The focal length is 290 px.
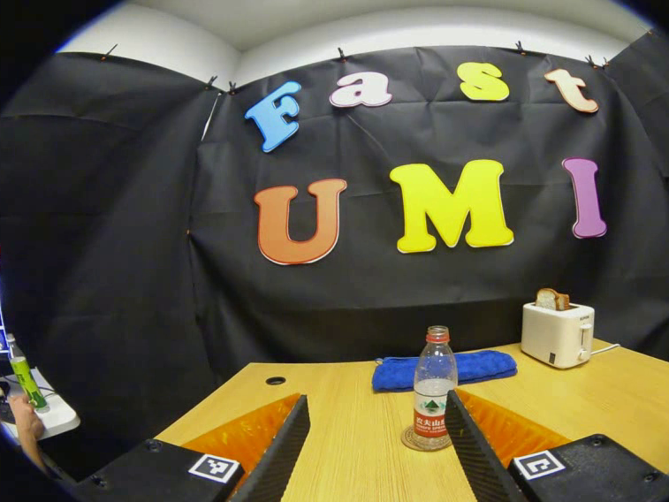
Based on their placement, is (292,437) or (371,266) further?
(371,266)

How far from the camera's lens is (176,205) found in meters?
0.842

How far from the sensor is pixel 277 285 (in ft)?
2.686

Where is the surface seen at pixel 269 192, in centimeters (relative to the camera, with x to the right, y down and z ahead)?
(-21.5, -22.0, 89.8)

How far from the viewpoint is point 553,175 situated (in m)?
0.639

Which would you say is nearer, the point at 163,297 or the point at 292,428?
the point at 292,428

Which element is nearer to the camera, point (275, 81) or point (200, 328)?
point (200, 328)

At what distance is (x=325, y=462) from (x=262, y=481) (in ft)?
1.083

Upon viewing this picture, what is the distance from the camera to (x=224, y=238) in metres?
0.869

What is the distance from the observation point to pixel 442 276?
706 mm

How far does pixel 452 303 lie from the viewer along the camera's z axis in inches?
27.06

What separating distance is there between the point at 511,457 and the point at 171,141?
1.167 metres

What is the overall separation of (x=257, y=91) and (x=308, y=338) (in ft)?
3.739

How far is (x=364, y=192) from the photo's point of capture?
32.17 inches

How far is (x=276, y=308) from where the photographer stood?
81.3 centimetres

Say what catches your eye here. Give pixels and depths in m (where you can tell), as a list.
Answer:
- round coaster [410, 440]: 0.316 m
- table [358, 497]
- water bottle [434, 384]
- white toaster [558, 333]: 0.448 m

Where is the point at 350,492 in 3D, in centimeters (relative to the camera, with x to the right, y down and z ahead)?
(0.1, 31.9, 21.5)

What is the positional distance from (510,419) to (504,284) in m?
0.698
